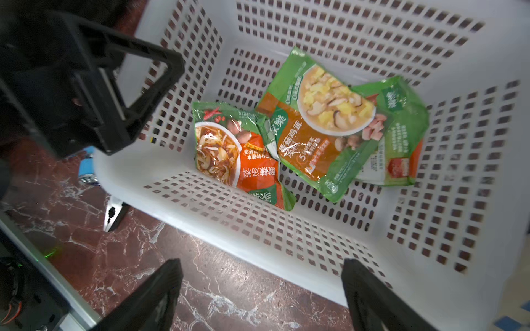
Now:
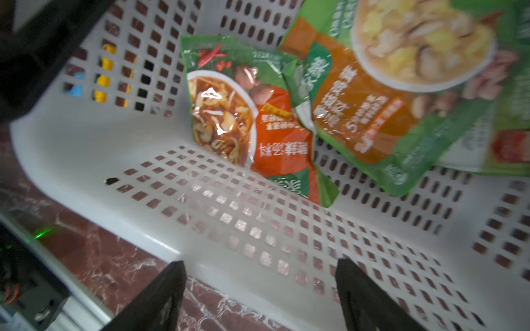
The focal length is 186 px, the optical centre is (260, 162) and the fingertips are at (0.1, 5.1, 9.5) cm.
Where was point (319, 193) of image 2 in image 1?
[283, 201]
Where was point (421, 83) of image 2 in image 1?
[338, 131]
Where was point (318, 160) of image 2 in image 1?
[283, 180]
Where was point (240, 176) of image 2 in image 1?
[229, 191]
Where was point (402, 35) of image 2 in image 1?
[325, 104]
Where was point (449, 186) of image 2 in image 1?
[369, 196]
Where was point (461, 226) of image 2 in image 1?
[380, 223]
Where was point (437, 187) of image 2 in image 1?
[361, 197]
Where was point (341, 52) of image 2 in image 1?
[292, 113]
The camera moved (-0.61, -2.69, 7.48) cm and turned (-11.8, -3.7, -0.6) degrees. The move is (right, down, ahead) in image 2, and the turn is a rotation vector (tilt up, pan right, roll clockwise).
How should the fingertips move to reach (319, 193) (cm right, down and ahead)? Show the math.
Same point in image 1: (283, 201)
Lens distortion: small, but non-square pixels can throw off triangulation
Estimated depth ≈ 15.9 cm
Right of the camera ≈ 5.0 cm
Down from the camera ≈ 2.5 cm
Offset = (right, down, depth) − fingertips = (5.0, 2.5, 15.9) − (0.1, 5.1, 9.5) = (4.9, -2.6, 6.4) cm
Is that point where the fingertips would close? no
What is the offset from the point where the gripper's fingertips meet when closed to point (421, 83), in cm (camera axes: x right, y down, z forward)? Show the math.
Same point in image 1: (338, 131)
Lens distortion: small
Corrected for the turn = (338, 131) rotated by (11.8, 3.7, 0.6) degrees = (358, 89)
Disparity in x = 358 − 421 = -63 px
Pixels from centre = 358 − 260 = 98 px
Depth = (focal length × move right − pixels from centre × move ahead) / disparity = (186 × (-0.61) − 98 × 7.48) / (-63) = (-113.46 − 733.04) / (-63) = -846.5 / (-63) = 13.4 cm
Right of the camera ≈ 11.7 cm
Down from the camera ≈ -5.3 cm
Offset = (right, down, depth) − fingertips = (11.7, -5.3, 13.4) − (0.1, 5.1, 9.5) = (11.6, -10.4, 3.9) cm
Is that point where the fingertips would close? no
